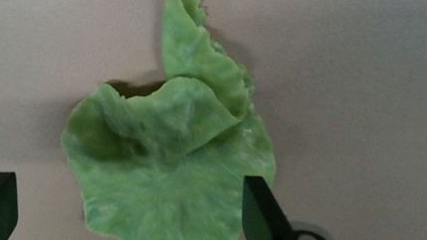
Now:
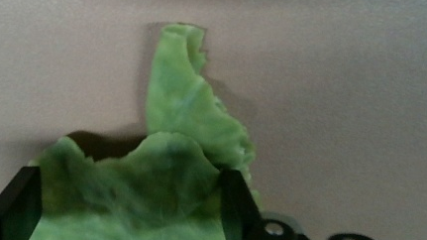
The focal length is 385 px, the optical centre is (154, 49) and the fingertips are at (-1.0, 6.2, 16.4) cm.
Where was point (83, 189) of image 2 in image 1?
[118, 126]
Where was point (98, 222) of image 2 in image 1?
[132, 152]
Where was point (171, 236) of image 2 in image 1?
[194, 163]
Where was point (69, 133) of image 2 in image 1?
[102, 82]
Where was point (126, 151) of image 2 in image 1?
[150, 91]
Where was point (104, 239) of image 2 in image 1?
[138, 166]
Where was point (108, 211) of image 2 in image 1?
[139, 142]
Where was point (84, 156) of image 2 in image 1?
[117, 97]
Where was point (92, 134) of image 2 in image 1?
[121, 81]
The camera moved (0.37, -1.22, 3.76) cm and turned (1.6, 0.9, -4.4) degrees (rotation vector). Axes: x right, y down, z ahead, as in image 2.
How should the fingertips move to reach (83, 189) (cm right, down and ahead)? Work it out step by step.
Match in image 1: (118, 126)
Lens distortion: small
Without the rotation = (118, 126) rotated by (-1.6, -0.9, 4.4) degrees = (105, 134)
Parallax in y = 134 − 189 = -55 px
Pixels from centre = 134 − 49 = 85 px
Depth = (focal length × move down − pixels from centre × move ahead) ÷ parallax = (385 × (-1.22) − 85 × 3.76) ÷ (-55) = (-469.7 − 319.6) ÷ (-55) = -789.3 ÷ (-55) = 14.4 cm
Right of the camera = (x − centre x) × depth ÷ focal length = (83 − 154) × 14.4 ÷ 385 = -2.7 cm
Down from the camera = (y − centre y) × depth ÷ focal length = (189 − 49) × 14.4 ÷ 385 = 5.2 cm
From the fingertips = (right, down, depth) − fingertips = (-2.7, 5.2, 14.4) − (-1.0, 6.2, 16.4) = (-1.7, -1.0, -2.0) cm
Between the fingers? maybe
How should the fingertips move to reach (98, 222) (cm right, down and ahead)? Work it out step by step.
Match in image 1: (132, 152)
Lens distortion: small
Without the rotation = (132, 152) rotated by (-1.6, -0.9, 4.4) degrees = (117, 161)
Parallax in y = 161 − 222 = -61 px
Pixels from centre = 161 − 49 = 112 px
Depth = (focal length × move down − pixels from centre × move ahead) ÷ parallax = (385 × (-1.22) − 112 × 3.76) ÷ (-61) = (-469.7 − 421.12) ÷ (-61) = -890.82 ÷ (-61) = 14.6 cm
Right of the camera = (x − centre x) × depth ÷ focal length = (98 − 154) × 14.6 ÷ 385 = -2.1 cm
Down from the camera = (y − centre y) × depth ÷ focal length = (222 − 49) × 14.6 ÷ 385 = 6.6 cm
From the fingertips = (right, down, depth) − fingertips = (-2.1, 6.6, 14.6) − (-1.0, 6.2, 16.4) = (-1.1, 0.4, -1.8) cm
Between the fingers? yes
